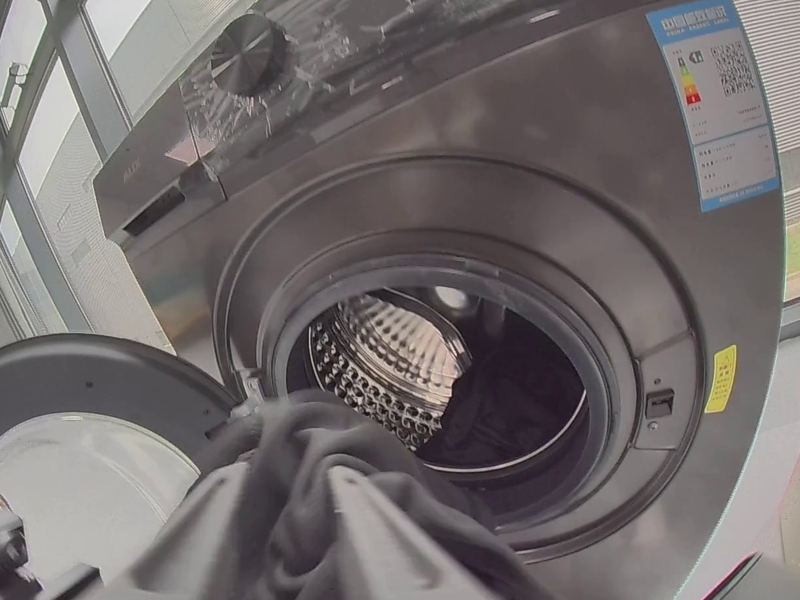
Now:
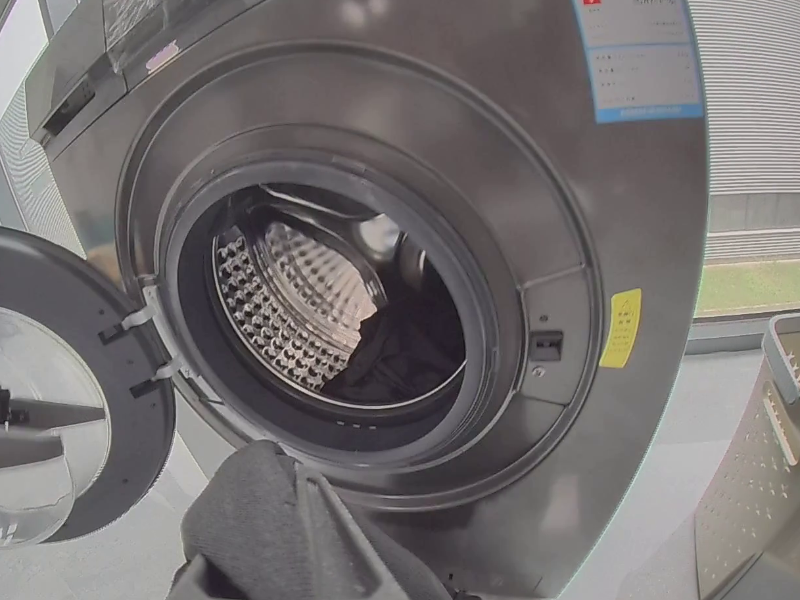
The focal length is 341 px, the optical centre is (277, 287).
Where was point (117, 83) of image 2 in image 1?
[213, 189]
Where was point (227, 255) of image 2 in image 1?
[316, 337]
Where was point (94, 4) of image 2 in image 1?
[174, 106]
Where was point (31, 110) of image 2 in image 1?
[106, 211]
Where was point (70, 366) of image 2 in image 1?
[175, 465]
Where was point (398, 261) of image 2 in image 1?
[481, 318]
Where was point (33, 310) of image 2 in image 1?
[136, 416]
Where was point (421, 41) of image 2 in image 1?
[545, 147]
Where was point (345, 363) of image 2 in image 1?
[438, 423]
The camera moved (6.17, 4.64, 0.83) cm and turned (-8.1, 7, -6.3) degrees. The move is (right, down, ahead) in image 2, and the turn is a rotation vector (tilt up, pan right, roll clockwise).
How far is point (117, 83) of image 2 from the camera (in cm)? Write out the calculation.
Same point in image 1: (213, 189)
Lens distortion: too large to triangulate
Depth: about 25.7 cm
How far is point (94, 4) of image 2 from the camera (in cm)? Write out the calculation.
Same point in image 1: (174, 106)
Lens distortion: too large to triangulate
Depth: about 23.2 cm
